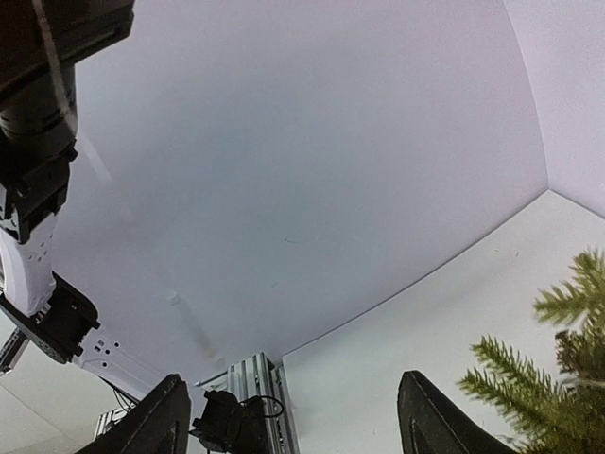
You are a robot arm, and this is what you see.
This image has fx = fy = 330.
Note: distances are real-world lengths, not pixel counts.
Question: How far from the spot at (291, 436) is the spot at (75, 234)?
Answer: 50.2 cm

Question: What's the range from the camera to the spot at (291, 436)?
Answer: 47.3 cm

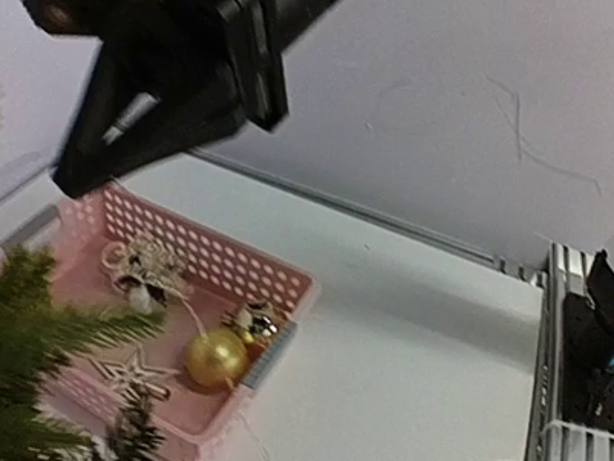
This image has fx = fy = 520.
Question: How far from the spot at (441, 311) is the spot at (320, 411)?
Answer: 20.4 cm

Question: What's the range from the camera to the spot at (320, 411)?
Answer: 47.2 cm

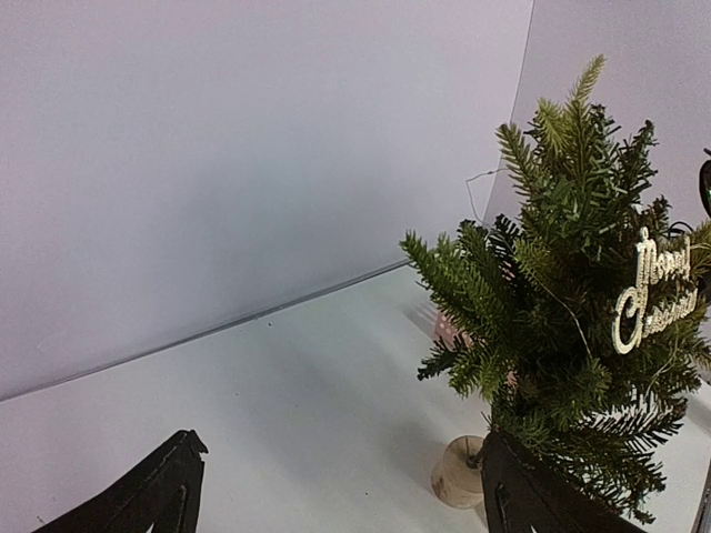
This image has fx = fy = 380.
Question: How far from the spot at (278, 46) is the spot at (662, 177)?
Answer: 74.4 cm

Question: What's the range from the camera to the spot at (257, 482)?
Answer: 35.5 cm

